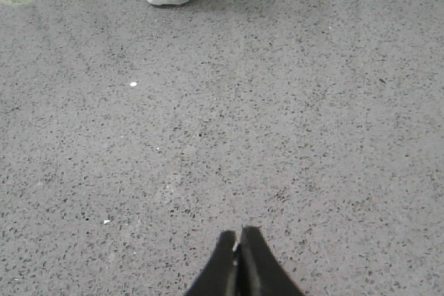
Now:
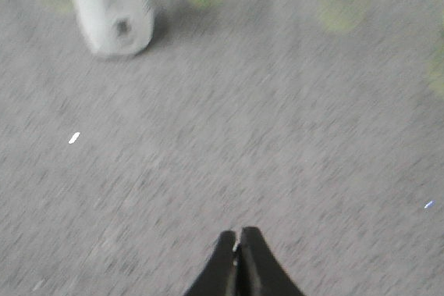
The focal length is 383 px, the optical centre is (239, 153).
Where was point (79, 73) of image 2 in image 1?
[136, 19]
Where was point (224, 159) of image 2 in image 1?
[285, 111]
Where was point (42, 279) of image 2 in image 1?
[110, 217]
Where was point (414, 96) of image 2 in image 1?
out of view
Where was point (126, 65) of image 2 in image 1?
[183, 12]
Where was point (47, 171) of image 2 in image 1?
[109, 114]
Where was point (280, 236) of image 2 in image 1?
[345, 190]
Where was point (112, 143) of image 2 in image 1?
[172, 90]
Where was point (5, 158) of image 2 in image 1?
[68, 101]
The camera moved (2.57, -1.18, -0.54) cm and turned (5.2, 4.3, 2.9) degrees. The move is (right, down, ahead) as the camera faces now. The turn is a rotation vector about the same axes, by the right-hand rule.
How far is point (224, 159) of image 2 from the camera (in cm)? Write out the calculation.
Same point in image 1: (285, 111)
Lens distortion: small
With the camera's turn undone = (285, 111) rotated by (-5.2, -4.3, -2.9) degrees = (255, 145)
Disparity in x = 255 - 224 = 31 px
Pixels from centre = 255 - 239 = 16 px
Depth = (focal length * move right - pixels from centre * move ahead) / disparity = (383 * 2.57 - 16 * (-0.54)) / 31 = (984.31 - (-8.64)) / 31 = 992.95 / 31 = 32.0 cm
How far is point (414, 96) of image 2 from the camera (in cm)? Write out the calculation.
Same point in image 1: out of view, so can't triangulate
Estimated depth: about 35.6 cm
